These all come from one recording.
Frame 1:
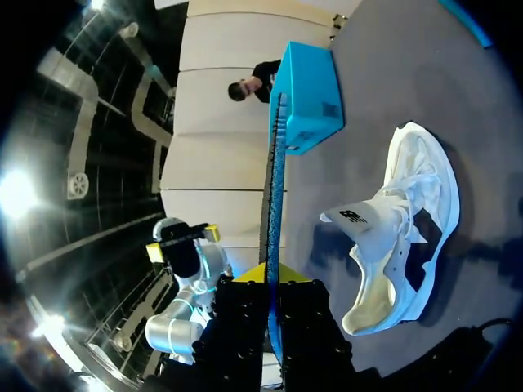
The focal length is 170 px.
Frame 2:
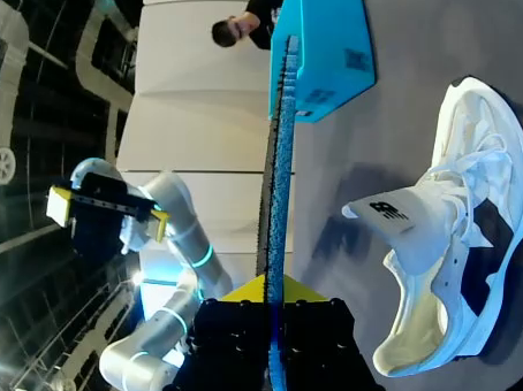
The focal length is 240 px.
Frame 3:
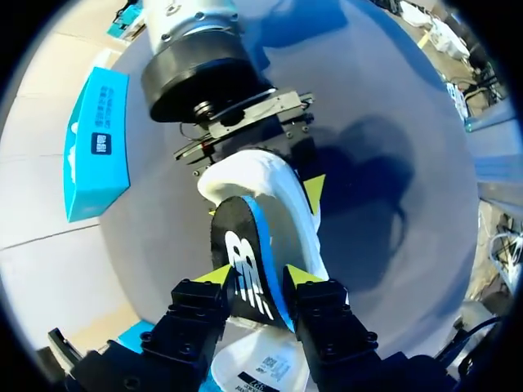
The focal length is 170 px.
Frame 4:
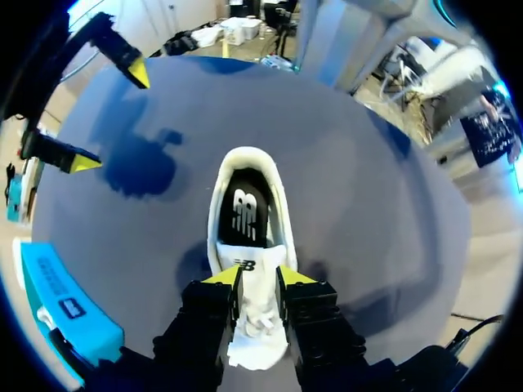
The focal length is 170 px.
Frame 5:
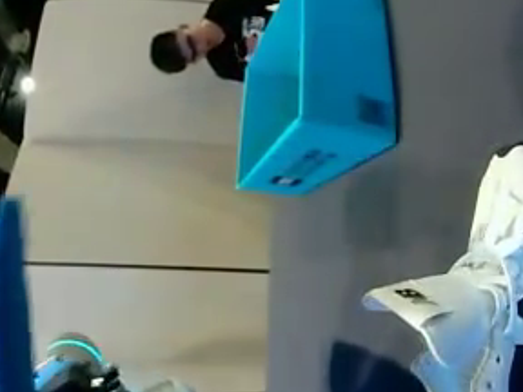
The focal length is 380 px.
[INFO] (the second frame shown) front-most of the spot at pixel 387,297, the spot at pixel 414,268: The spot at pixel 414,268.
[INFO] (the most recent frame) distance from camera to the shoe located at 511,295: 0.190 meters.
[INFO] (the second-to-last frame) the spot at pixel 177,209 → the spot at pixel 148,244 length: 0.077 meters.
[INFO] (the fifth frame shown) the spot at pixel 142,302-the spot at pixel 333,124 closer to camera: The spot at pixel 333,124.
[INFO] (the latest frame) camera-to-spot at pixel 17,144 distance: 5.047 meters.
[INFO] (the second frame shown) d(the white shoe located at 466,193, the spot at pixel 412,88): 0.230 meters.
